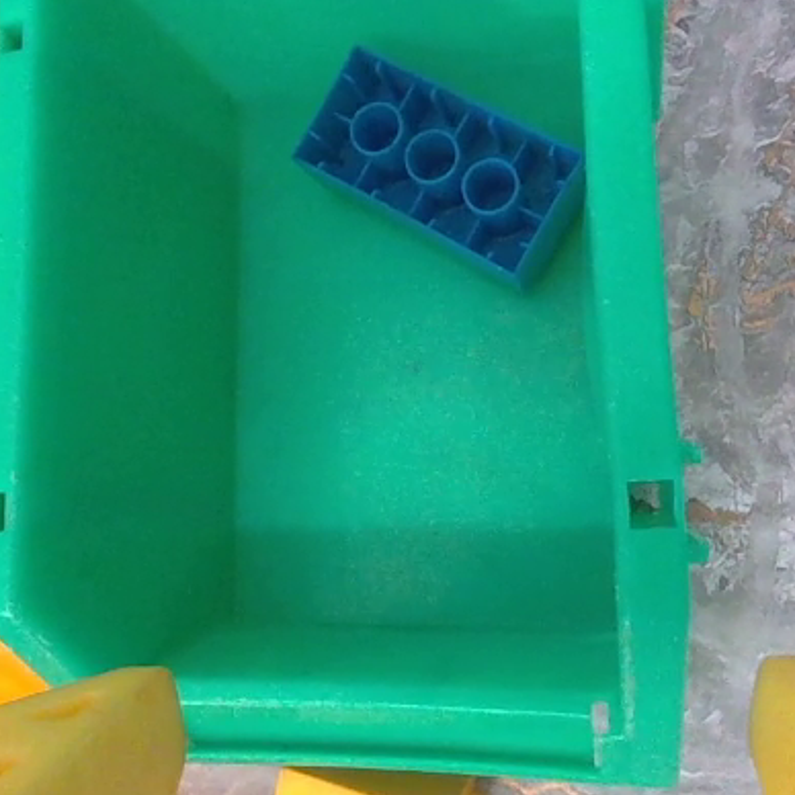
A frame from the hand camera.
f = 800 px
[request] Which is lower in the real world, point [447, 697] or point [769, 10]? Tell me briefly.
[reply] It's point [769, 10].
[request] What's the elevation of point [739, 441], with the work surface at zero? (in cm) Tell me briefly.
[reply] It's 0.0 centimetres up.
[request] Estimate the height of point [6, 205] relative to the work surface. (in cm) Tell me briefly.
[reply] It's 8.0 centimetres up.
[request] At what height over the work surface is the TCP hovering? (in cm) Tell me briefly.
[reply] The tips are 10.4 centimetres up.
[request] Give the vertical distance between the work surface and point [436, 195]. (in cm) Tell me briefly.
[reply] Its height is 2.3 centimetres.
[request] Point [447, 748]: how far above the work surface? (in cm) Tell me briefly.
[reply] Its height is 3.6 centimetres.
